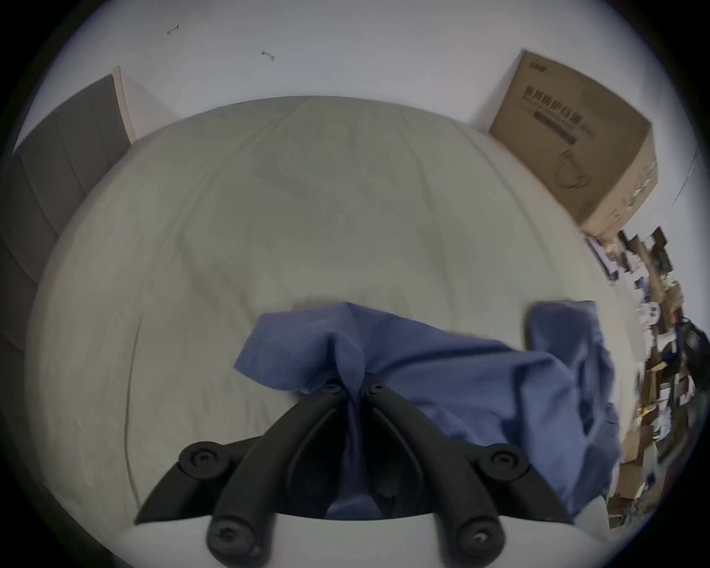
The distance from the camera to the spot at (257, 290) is 0.15 metres.
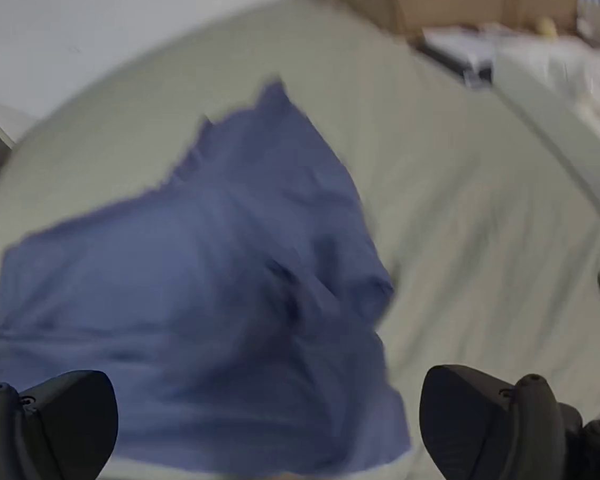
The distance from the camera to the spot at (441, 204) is 0.27 metres.
